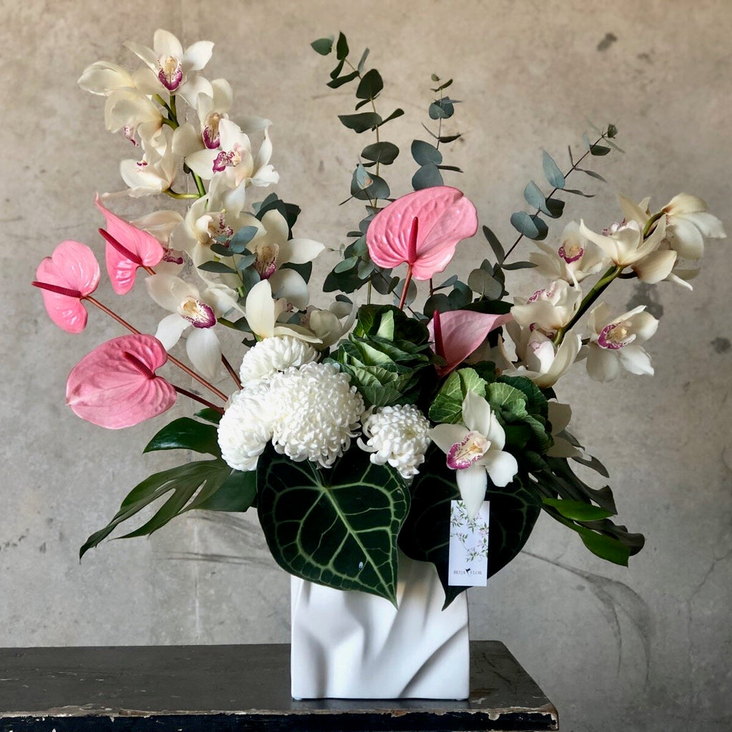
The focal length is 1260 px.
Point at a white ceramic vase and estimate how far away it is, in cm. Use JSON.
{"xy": [379, 641], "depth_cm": 136.8}
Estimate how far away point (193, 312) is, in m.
1.353
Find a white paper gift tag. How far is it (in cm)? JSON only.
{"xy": [468, 546], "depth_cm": 131.9}
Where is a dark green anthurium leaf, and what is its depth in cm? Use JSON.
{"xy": [333, 520], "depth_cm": 129.7}
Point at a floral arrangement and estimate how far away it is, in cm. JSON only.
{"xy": [362, 358], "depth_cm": 131.3}
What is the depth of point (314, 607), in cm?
136.5
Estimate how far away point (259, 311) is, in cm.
130.6
